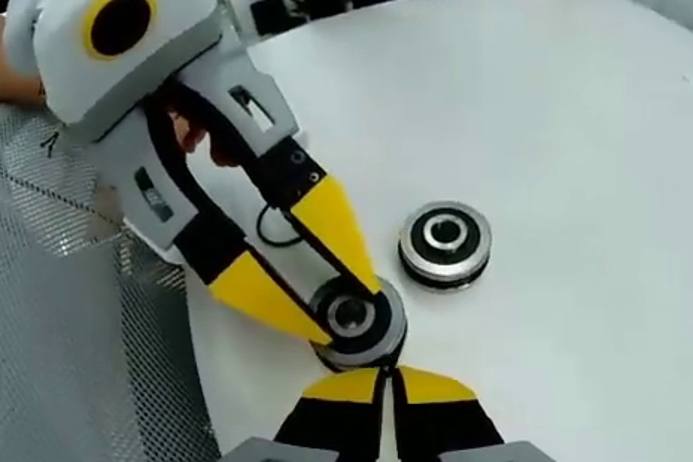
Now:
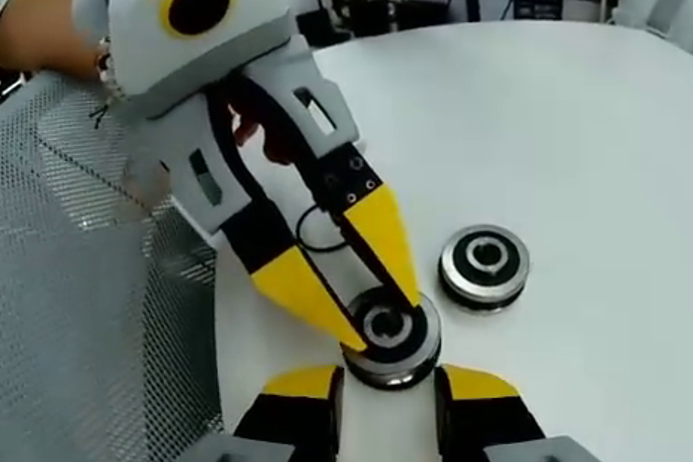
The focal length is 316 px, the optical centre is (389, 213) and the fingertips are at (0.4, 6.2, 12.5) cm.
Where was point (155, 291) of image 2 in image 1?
[131, 307]
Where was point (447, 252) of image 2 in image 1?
[405, 233]
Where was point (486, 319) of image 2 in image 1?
[452, 297]
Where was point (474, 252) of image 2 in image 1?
[432, 231]
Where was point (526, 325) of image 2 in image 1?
[489, 304]
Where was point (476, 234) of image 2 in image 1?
[433, 212]
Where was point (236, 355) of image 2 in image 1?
[216, 362]
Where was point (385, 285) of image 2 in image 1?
[343, 275]
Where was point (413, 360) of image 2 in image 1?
[381, 347]
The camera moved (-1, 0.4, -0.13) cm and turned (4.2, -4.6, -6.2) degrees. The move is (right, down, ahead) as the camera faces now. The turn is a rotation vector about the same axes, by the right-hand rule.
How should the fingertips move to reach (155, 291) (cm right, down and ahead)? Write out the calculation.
In image 1: (131, 307)
Lens distortion: too large to triangulate
Estimated depth ≈ 15.3 cm
Right of the camera ≈ -14.6 cm
Down from the camera ≈ 4.9 cm
From the fingertips = (right, down, depth) - fingertips = (-14.6, 4.9, 15.3) - (0.4, 6.2, 12.5) = (-15.0, -1.3, 2.8) cm
Is that point where the fingertips would close? no
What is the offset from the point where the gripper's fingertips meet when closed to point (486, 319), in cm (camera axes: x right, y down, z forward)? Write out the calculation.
In image 1: (452, 297)
Lens distortion: too large to triangulate
Estimated depth ≈ 13.7 cm
Right of the camera ≈ 4.6 cm
Down from the camera ≈ 5.0 cm
From the fingertips = (right, down, depth) - fingertips = (4.6, 5.0, 13.7) - (0.4, 6.2, 12.5) = (4.2, -1.2, 1.2) cm
Is that point where the fingertips would close? maybe
